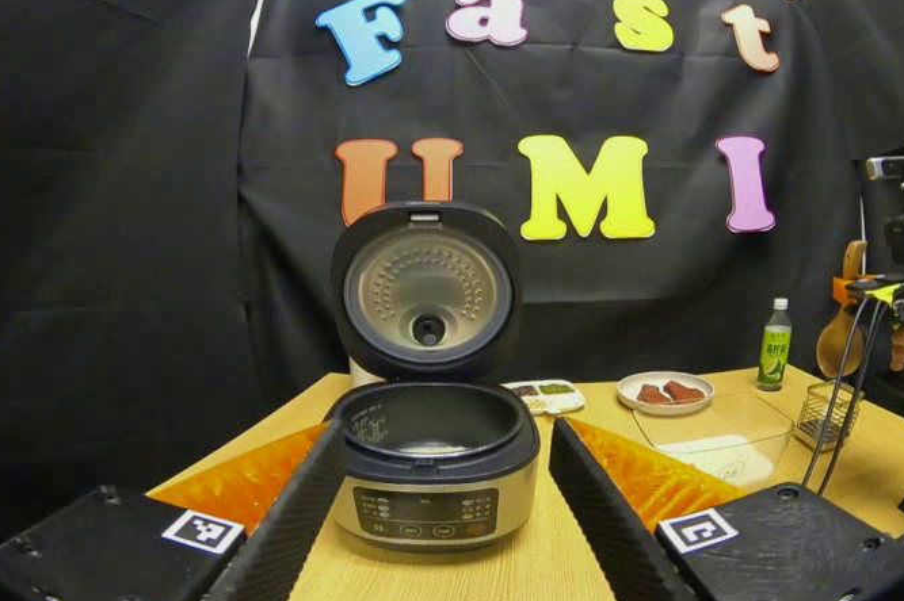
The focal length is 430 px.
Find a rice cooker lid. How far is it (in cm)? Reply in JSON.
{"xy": [426, 284], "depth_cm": 49.3}
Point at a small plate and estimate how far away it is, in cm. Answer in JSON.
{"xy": [660, 379], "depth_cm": 80.7}
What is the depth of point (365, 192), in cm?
103.8
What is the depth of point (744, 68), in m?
0.99
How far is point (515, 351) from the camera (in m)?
1.02
